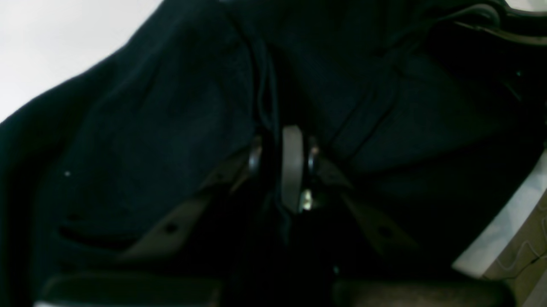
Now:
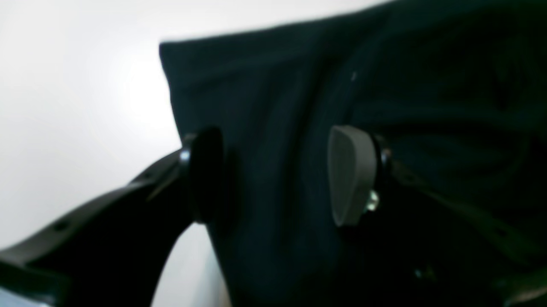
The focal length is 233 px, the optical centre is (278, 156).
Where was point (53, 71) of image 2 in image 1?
out of view
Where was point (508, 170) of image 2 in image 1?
[259, 255]
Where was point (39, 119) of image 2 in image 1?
out of view
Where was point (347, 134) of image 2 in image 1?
moved
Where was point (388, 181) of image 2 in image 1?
on the gripper
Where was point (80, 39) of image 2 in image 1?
out of view
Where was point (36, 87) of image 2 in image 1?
out of view
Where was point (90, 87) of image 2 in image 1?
out of view
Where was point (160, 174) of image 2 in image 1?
on the gripper
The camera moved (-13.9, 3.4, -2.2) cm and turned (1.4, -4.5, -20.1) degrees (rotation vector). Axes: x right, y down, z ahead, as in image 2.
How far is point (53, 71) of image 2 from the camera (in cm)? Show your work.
In image 1: out of view, so can't triangulate
Estimated depth: about 14.0 cm
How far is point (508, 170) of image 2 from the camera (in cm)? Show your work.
In image 1: (259, 255)
Lens distortion: small
With the camera's turn undone = (259, 255) rotated by (-1.4, 4.5, 20.1) degrees = (243, 251)
Parallax in x = 243 - 508 = -265 px
Pixels from centre = 243 - 278 = -35 px
Depth = (focal length * move right - pixels from centre * move ahead) / parallax = (233 * (-13.9) - (-35) * (-2.2)) / (-265) = (-3238.7 - 77) / (-265) = -3315.7 / (-265) = 12.5 cm
